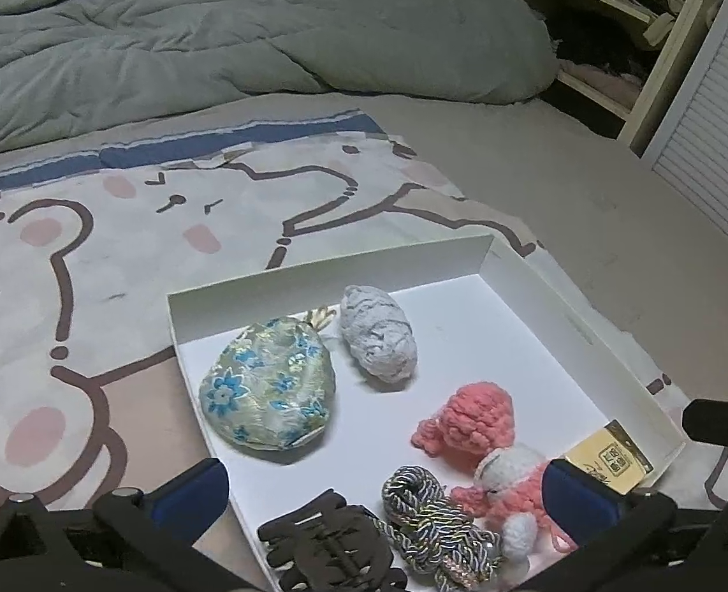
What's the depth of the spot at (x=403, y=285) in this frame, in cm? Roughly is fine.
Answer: 44
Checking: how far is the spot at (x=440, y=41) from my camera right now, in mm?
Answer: 942
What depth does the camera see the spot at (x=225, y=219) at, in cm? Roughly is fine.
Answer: 47
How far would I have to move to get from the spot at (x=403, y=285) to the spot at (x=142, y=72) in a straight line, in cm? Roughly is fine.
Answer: 53
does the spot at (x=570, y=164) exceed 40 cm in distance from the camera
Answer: Yes
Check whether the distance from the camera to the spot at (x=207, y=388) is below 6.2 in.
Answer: No
